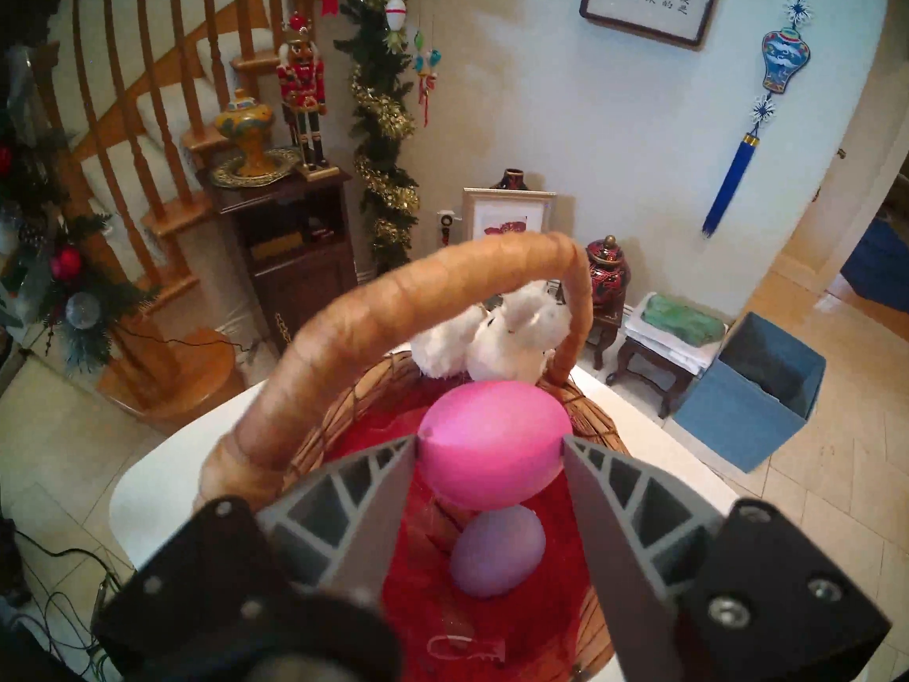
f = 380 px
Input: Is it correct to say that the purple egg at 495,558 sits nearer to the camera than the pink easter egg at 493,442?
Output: no
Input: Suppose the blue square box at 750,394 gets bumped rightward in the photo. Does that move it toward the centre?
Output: no
